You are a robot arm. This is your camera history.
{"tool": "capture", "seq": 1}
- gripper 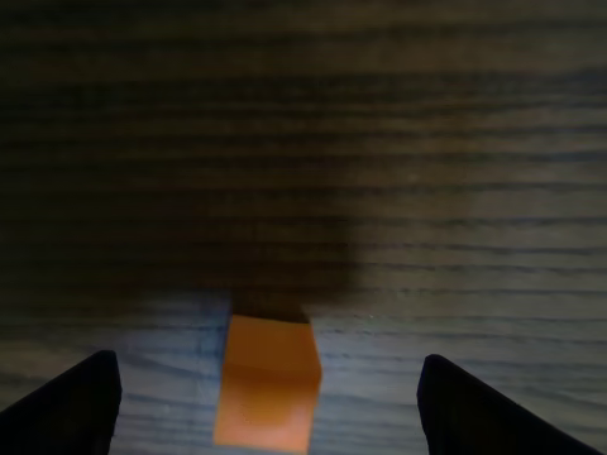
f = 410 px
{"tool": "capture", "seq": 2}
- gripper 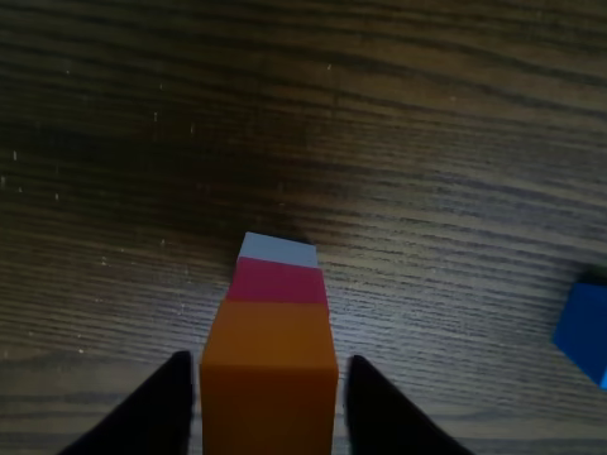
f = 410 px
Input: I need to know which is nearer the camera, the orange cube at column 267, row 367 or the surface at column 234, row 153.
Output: the orange cube at column 267, row 367
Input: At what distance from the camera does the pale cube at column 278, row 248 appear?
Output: around 13.8 cm
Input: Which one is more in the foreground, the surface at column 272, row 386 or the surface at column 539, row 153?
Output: the surface at column 272, row 386
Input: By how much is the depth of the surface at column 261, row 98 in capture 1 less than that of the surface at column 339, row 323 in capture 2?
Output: 4.8 cm
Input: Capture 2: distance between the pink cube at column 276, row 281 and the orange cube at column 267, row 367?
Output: around 3.8 cm
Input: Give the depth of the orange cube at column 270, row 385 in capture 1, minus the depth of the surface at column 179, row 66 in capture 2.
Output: -2.8 cm
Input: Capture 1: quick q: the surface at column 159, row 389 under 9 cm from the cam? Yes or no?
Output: no
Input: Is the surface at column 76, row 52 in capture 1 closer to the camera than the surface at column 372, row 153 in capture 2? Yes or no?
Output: yes
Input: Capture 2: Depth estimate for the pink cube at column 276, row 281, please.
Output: around 11.3 cm
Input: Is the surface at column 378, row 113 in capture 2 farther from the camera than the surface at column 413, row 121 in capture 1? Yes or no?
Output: yes
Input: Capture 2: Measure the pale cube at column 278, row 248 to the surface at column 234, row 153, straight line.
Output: around 3.6 cm
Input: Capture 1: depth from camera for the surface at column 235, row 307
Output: around 12.6 cm
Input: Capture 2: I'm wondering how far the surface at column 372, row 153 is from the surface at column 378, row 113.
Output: around 1.3 cm
